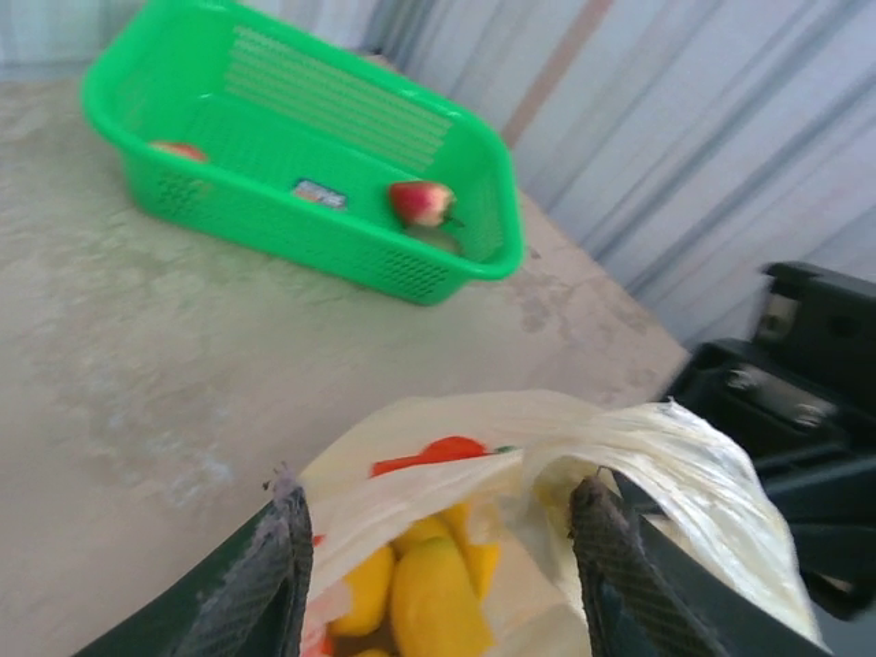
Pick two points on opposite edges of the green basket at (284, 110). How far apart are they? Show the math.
Actual span ≈ 37.1 cm
Opposite edges: (95, 63), (522, 254)
Apparent span = √((522 − 95)² + (254 − 63)²) = 468 px
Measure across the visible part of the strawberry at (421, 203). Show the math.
Actual span ≈ 6.6 cm
Opposite edges: (390, 203), (451, 203)
Apparent span = 451 − 390 = 61 px
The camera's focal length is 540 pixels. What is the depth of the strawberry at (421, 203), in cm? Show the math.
Distance from the camera = focal length × actual span / apparent span = 540 × 6.6 / 61 = 58.4 cm
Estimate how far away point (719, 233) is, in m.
0.695
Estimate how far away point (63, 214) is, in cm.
41.6
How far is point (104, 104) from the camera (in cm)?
37.5
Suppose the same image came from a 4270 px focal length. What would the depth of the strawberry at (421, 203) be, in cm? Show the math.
Distance from the camera = focal length × actual span / apparent span = 4270 × 6.6 / 61 = 462.0 cm
